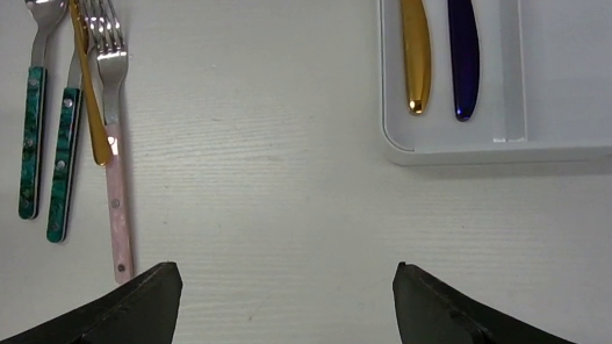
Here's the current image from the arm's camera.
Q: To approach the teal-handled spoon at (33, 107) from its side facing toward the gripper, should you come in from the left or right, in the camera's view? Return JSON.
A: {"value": "right"}
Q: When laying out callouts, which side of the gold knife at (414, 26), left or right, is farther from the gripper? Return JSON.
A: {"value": "right"}
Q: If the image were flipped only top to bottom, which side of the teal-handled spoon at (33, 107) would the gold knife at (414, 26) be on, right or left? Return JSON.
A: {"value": "right"}
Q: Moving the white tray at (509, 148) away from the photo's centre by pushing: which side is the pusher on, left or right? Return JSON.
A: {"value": "left"}
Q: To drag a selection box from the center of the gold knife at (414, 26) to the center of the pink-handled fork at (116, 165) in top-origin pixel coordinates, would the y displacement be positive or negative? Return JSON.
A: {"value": "positive"}
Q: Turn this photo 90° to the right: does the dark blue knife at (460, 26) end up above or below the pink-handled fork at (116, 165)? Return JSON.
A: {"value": "below"}
